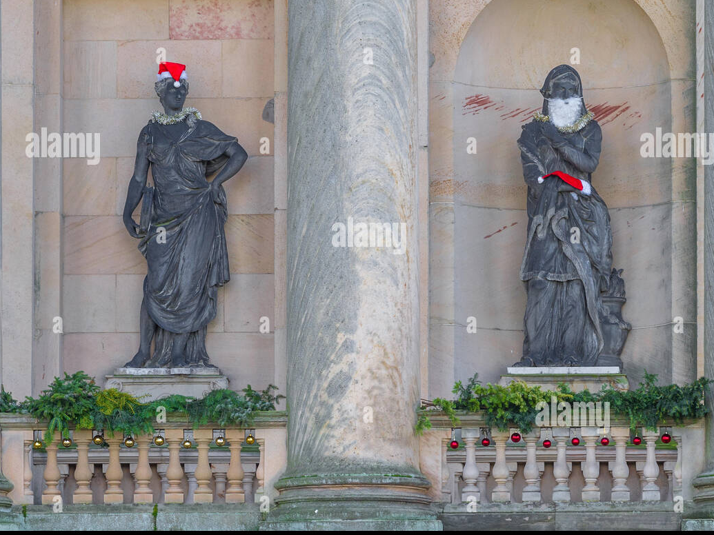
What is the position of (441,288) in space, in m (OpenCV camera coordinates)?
(0.99, 0.25, 21.67)

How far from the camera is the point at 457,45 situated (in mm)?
22134

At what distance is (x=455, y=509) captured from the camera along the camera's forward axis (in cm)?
1931

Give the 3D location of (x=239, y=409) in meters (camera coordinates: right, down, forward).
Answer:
(-1.23, 1.48, 19.30)

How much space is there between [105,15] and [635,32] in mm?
6464

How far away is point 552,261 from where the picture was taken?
839 inches

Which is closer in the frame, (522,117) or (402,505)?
(402,505)

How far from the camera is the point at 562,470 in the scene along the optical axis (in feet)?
63.5

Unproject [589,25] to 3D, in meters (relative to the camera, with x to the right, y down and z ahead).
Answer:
(2.86, -2.97, 22.70)

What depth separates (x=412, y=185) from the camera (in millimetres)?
19794

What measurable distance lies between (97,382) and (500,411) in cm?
526

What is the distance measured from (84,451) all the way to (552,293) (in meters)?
5.66

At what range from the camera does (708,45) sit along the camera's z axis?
20.1m

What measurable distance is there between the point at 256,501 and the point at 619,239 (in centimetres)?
571

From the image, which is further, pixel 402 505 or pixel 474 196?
pixel 474 196

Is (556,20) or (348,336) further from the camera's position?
(556,20)

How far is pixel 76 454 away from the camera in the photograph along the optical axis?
19738 mm

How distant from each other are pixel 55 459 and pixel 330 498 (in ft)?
10.0

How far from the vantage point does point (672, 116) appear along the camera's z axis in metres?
21.8

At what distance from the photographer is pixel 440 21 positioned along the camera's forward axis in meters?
22.1

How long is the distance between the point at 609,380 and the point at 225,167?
16.7ft
